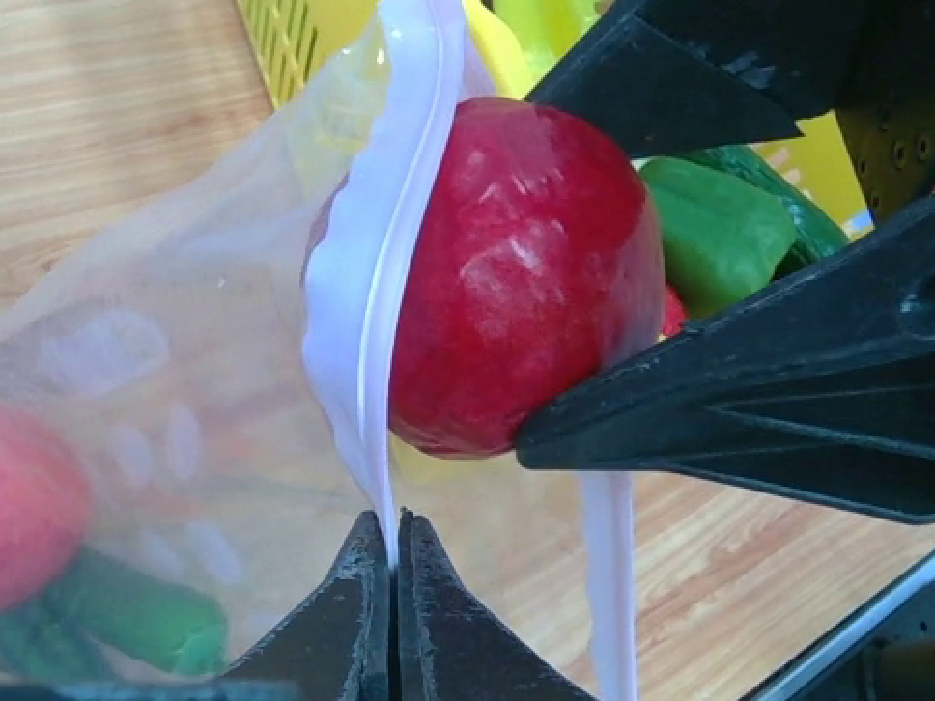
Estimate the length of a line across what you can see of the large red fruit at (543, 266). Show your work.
Physical span ≈ 6.5 cm
Edge pixels: (502, 453), (576, 119)
Span in pixels = sqrt((576 - 502)^2 + (453 - 119)^2) = 342 px
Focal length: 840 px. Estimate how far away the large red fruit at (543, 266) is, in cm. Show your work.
Distance = focal length * physical span / span in pixels = 840 * 6.5 / 342 = 16.0 cm
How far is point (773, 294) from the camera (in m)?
0.122
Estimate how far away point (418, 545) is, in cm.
12.7
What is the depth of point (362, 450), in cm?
13.6
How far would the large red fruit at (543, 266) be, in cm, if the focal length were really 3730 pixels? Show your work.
Distance = focal length * physical span / span in pixels = 3730 * 6.5 / 342 = 70.9 cm
